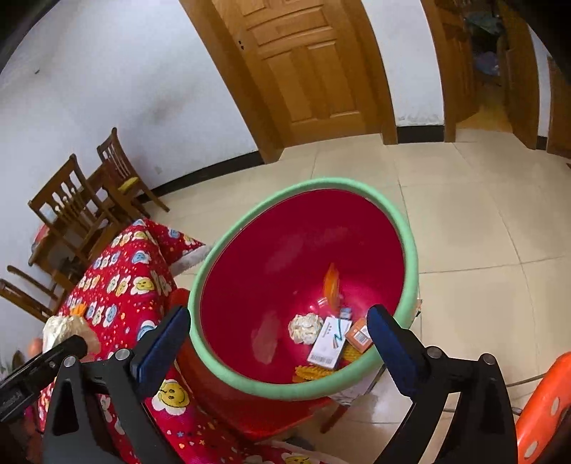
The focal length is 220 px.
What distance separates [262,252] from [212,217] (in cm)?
116.9

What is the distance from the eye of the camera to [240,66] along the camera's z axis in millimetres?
1132

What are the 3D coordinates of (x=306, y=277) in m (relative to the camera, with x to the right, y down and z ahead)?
(0.046, 0.059, 0.390)

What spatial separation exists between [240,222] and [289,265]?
0.111m

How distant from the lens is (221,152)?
1.626 meters

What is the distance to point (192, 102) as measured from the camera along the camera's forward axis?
4.220 ft

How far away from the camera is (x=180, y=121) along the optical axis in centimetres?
143.5

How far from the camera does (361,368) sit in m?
0.131

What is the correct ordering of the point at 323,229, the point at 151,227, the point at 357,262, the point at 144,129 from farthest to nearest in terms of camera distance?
the point at 144,129 → the point at 151,227 → the point at 357,262 → the point at 323,229

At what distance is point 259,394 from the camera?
0.462 feet

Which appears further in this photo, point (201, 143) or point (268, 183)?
point (201, 143)

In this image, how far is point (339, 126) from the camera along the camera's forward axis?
56.01 inches

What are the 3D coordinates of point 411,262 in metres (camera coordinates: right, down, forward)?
(0.105, 0.014, 0.155)

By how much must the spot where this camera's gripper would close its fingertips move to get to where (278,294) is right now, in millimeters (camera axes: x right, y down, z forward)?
(-6, 52, 254)

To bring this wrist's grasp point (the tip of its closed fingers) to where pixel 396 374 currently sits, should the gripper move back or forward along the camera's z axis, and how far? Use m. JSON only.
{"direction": "back", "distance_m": 0.060}

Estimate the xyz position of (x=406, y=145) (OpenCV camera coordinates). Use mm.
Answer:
(819, -647, 1162)

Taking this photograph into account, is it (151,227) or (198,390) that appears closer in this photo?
(198,390)

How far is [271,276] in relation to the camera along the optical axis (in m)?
0.357

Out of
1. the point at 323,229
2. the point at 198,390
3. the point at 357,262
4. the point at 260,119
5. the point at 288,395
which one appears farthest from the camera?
the point at 260,119

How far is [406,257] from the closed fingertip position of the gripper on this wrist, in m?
0.109

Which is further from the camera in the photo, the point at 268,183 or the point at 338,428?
the point at 268,183

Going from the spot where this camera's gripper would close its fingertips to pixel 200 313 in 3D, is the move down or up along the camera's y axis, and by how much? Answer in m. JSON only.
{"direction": "down", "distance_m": 0.039}

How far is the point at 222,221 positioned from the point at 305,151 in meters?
0.795

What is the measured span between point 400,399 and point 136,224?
80.1cm

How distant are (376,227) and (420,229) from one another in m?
0.709

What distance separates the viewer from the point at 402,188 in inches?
37.37

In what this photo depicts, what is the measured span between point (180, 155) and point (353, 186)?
1.920 metres
